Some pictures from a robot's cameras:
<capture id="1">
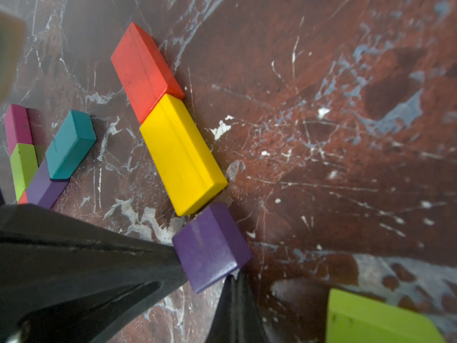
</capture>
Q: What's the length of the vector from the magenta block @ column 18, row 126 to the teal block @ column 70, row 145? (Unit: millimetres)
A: 157 mm
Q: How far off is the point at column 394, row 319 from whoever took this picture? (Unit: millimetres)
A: 60 mm
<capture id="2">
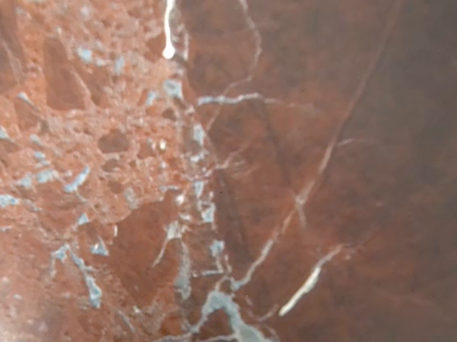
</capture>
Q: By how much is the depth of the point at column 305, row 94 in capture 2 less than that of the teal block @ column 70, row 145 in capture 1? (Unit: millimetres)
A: 64 mm
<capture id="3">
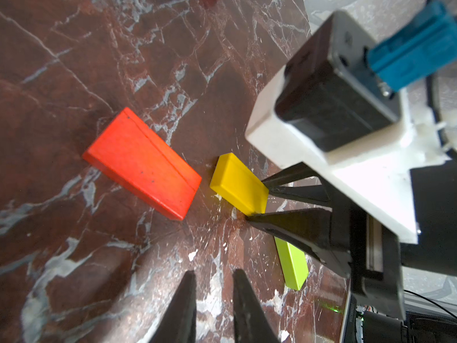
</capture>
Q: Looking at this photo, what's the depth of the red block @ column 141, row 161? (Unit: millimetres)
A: 97 mm
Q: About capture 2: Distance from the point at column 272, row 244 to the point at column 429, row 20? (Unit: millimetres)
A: 59 mm
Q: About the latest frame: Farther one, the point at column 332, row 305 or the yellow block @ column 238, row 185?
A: the point at column 332, row 305
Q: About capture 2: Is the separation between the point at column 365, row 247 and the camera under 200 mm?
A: yes
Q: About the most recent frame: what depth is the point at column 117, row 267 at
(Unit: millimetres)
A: 96 mm
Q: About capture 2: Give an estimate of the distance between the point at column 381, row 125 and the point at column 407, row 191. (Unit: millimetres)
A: 15 mm
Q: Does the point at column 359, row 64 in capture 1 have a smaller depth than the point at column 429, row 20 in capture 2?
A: yes
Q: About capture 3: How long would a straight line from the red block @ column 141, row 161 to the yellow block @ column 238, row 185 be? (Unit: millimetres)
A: 80 mm
